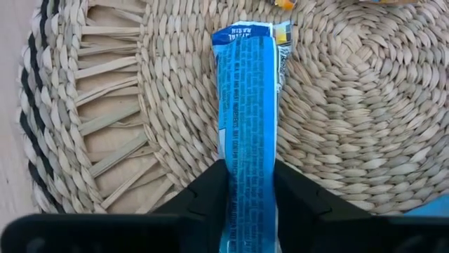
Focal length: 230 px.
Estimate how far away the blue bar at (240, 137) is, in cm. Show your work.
Physical span ≈ 2.5 cm
Edge pixels: (218, 138), (277, 136)
Span in pixels = √((277 - 218)² + (138 - 136)²) = 59 px
Distance from the camera = focal length · physical span / span in pixels = 230 · 2.5 / 59 = 9.7 cm
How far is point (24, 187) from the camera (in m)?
0.125
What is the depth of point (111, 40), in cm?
13.6
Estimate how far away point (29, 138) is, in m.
0.126
